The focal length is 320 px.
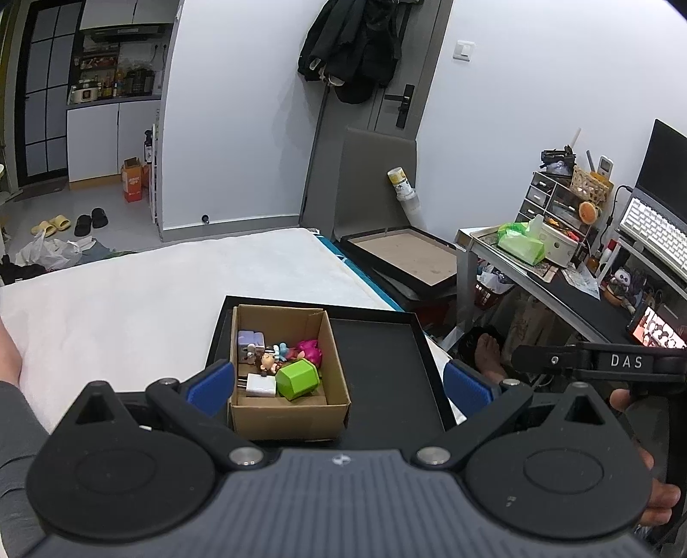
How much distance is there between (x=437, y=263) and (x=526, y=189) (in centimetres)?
40.0

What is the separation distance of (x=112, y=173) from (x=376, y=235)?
2.359 meters

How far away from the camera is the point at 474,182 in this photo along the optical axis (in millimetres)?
1047

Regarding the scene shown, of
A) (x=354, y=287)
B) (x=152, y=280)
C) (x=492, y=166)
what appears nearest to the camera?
(x=152, y=280)

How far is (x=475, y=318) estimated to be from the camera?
950 mm

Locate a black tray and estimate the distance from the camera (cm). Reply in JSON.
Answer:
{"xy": [387, 369], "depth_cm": 57.5}

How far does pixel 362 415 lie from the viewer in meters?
0.484

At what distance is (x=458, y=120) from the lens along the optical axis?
1.032 m

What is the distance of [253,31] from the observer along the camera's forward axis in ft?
3.901

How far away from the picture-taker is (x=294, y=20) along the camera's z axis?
49.11 inches

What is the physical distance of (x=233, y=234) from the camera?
6.011 ft

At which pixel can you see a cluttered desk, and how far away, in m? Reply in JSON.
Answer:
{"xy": [558, 296], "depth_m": 0.496}

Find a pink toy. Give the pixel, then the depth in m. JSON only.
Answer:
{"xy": [310, 350], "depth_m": 0.513}

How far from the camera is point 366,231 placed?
107.5cm

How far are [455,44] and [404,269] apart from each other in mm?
930

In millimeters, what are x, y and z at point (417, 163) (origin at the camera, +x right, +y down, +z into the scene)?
(315, -510, 1228)

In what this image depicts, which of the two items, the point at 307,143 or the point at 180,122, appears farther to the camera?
the point at 307,143

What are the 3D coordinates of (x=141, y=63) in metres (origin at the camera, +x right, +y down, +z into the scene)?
(-1.765, -1.982, 1.904)

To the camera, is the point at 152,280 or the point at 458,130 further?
the point at 458,130

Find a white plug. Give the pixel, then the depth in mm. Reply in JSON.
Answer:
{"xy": [261, 385], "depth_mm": 457}

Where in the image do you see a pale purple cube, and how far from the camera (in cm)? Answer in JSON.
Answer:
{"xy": [250, 342], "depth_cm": 49.0}

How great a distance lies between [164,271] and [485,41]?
4.227 feet

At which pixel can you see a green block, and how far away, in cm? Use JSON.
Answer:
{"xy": [297, 379], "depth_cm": 44.7}
